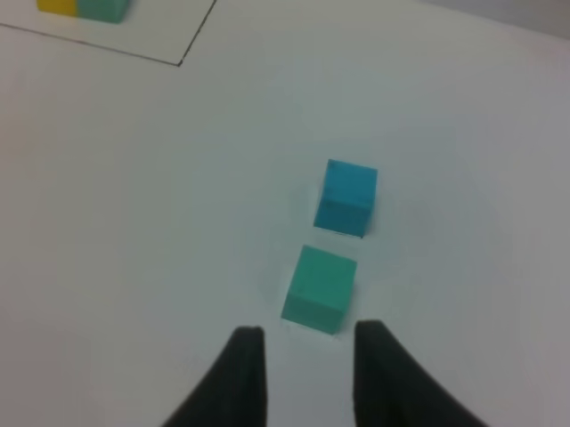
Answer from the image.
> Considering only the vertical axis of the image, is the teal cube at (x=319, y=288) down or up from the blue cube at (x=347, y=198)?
Down
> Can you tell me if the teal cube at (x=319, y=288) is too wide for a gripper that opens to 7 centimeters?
No
